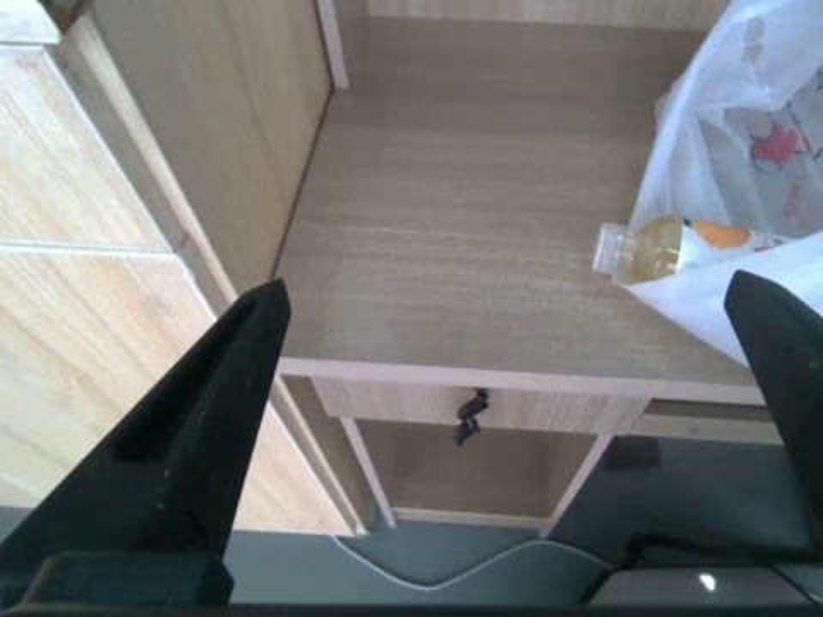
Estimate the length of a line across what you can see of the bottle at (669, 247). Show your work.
Real span ≈ 12.5 cm
Edge pixels: (596, 257), (771, 234)
Span in pixels = √((771 - 596)² + (257 - 234)²) = 177 px
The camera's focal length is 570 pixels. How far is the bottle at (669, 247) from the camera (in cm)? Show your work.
Depth = focal length · real span / span in pixels = 570 · 12.5 / 177 = 40.3 cm
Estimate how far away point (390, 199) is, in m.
0.50
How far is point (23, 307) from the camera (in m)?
0.38
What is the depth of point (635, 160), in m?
0.53
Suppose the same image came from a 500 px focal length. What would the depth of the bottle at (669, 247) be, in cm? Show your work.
Depth = focal length · real span / span in pixels = 500 · 12.5 / 177 = 35.3 cm
